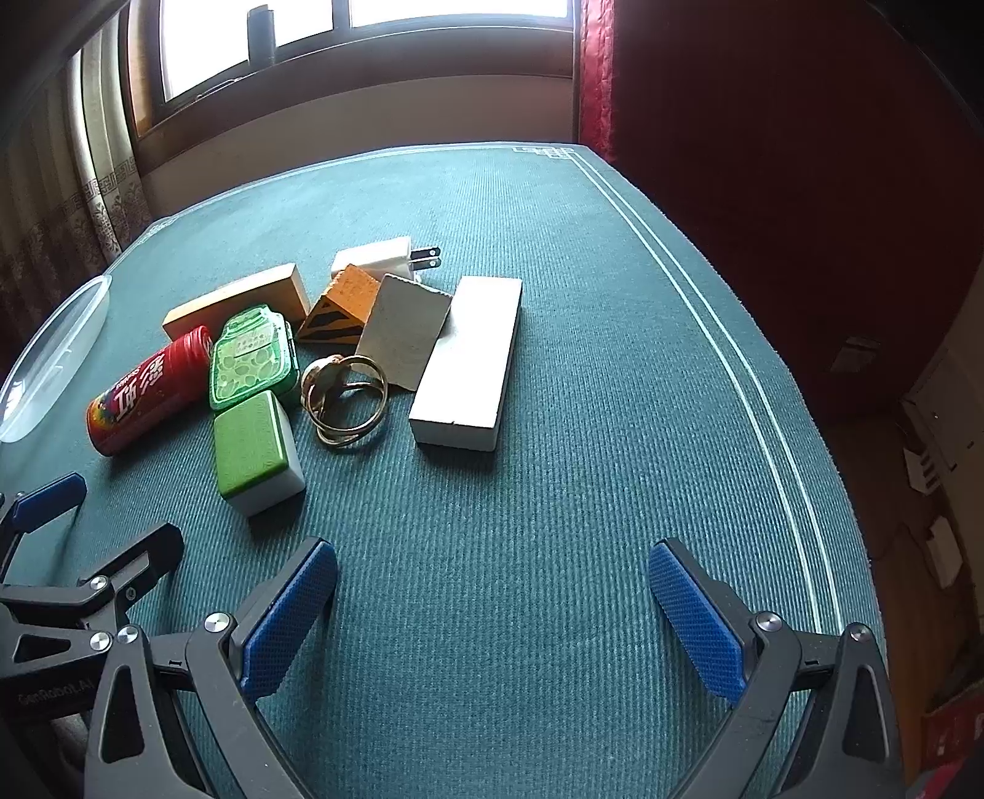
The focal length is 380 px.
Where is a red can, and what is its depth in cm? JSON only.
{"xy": [169, 386], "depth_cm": 13.1}
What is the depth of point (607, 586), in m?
0.11
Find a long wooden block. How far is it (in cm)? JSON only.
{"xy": [459, 397], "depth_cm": 13.0}
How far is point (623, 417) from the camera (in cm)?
14.3
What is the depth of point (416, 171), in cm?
33.7
